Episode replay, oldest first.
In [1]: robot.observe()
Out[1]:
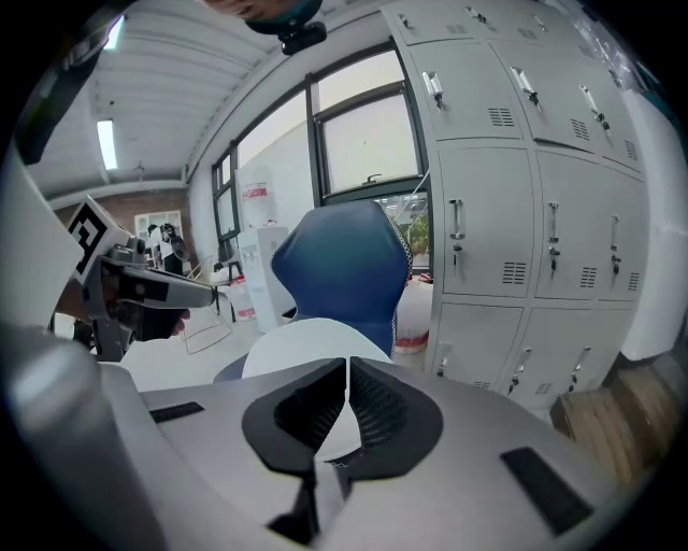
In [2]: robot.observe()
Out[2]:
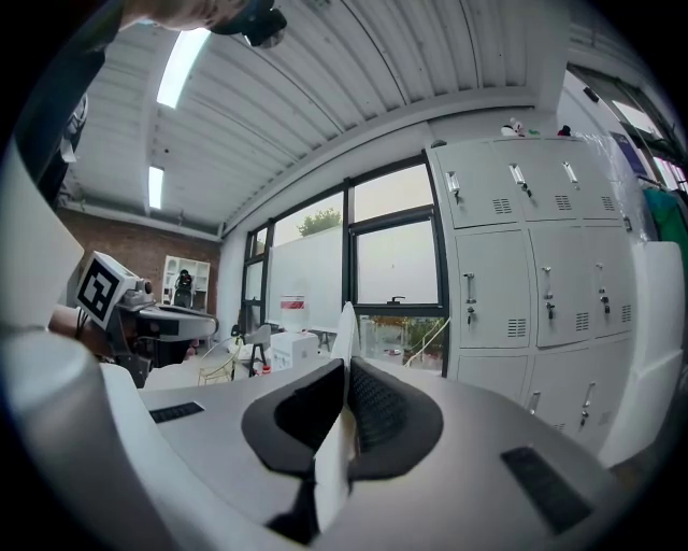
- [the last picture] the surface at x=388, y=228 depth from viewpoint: 156 cm
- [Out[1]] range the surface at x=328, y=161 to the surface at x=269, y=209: 73 cm
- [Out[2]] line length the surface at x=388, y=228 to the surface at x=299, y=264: 131 cm
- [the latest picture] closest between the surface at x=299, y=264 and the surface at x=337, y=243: the surface at x=337, y=243
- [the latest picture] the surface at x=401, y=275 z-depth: 145 cm
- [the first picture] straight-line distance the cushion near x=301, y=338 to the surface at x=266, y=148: 238 cm
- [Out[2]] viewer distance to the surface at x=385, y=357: 149 cm
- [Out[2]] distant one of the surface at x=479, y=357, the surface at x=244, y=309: the surface at x=244, y=309
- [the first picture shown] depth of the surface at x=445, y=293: 46 cm
